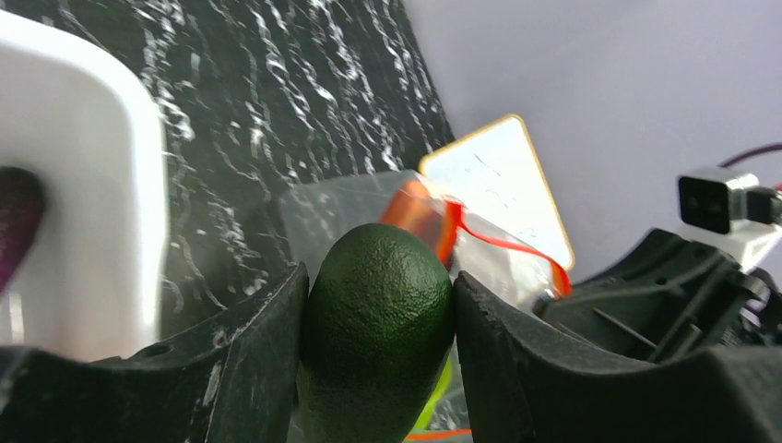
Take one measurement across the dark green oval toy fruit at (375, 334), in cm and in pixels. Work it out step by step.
Physical size ≈ 4.8 cm
Endpoints: (302, 330), (452, 340)
Size in pixels = √((452 - 302)² + (340 - 330)²) = 150 px
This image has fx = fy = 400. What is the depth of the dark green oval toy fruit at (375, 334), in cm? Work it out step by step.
Depth = focal length · physical size / size in pixels = 400 · 4.8 / 150 = 12.8 cm
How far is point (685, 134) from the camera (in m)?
0.630
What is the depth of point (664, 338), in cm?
26.1
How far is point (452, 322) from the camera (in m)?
0.131
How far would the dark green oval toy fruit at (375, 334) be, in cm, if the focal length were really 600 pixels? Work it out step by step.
Depth = focal length · physical size / size in pixels = 600 · 4.8 / 150 = 19.2 cm
